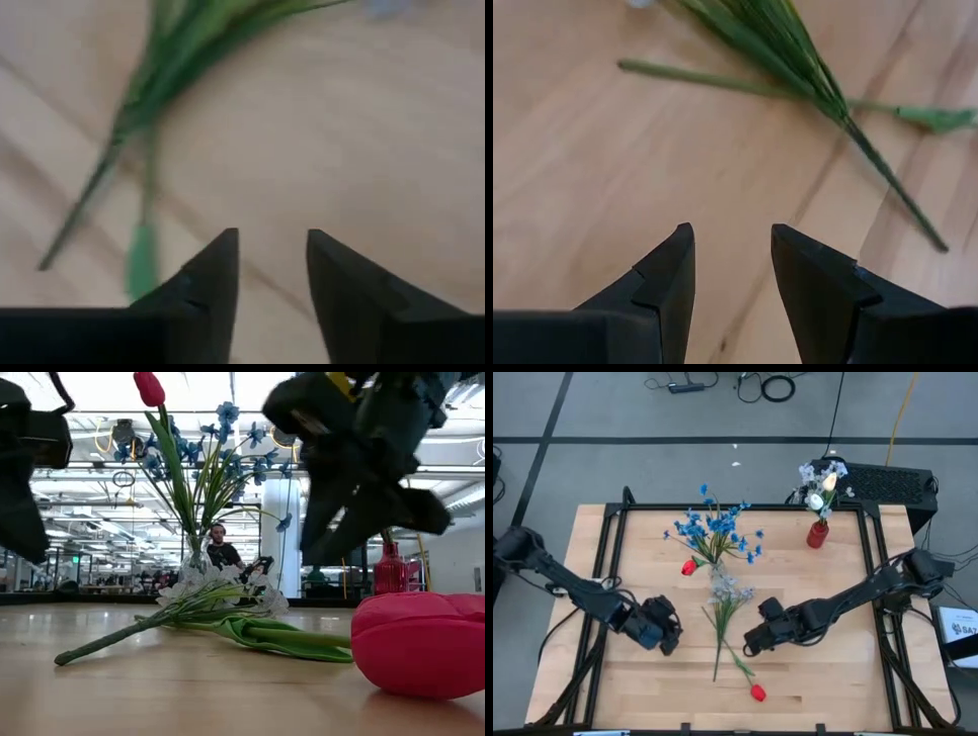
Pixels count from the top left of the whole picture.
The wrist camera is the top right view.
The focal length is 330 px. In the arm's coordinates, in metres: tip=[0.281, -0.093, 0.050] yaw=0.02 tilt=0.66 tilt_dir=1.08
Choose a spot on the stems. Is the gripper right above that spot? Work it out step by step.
Stems: pixel (780, 41)
Going straight down, the gripper lands at: (682, 247)
Error right in the image ≈ 0.052 m
Error up in the image ≈ 0.116 m
Image right, in the arm's axes = (cos(yaw), sin(yaw)) = (cos(0.02), sin(0.02)) = (1.000, 0.020)
Image up, in the arm's axes = (-sin(yaw), cos(yaw)) = (-0.020, 1.000)
Move = error right × image right + error up × image up = 0.052 × (1.000, 0.020) + 0.116 × (-0.020, 1.000) = (0.050, 0.117) m
Target = tip + move = (0.281, -0.093) + (0.050, 0.117) = (0.331, 0.024) m
Length of the move = √(0.050² + 0.117²) = 0.127 m
Lined up (within 0.02 m)? 0.127 ≥ 0.02, so no
